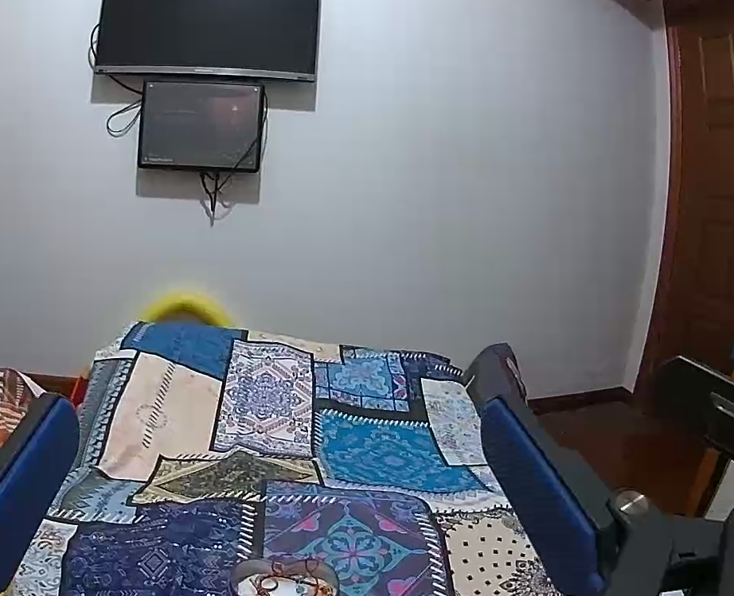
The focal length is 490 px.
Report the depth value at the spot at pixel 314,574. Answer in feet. 1.3
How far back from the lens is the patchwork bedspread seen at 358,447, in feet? 2.7
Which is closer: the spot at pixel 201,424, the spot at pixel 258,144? spot at pixel 201,424
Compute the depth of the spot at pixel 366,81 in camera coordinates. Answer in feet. 5.2
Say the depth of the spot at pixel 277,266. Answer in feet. 5.5
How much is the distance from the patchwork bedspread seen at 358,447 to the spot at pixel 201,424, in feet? 0.9
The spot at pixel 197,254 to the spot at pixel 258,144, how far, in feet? 1.4
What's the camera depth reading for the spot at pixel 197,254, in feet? 5.2
